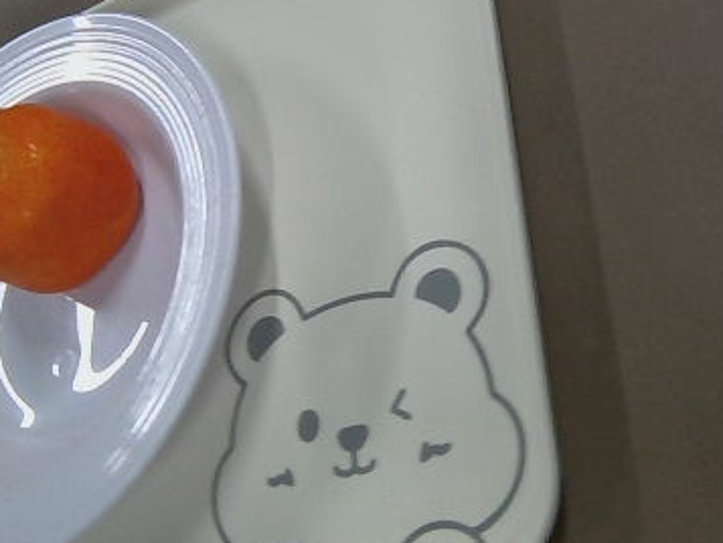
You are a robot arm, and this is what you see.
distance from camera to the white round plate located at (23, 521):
0.369 m.
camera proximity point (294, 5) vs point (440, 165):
Point (440, 165).
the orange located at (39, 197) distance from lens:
0.348 m.
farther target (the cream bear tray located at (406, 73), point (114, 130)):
Point (114, 130).
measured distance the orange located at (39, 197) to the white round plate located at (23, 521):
0.123 m.
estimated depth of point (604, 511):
0.258 m.
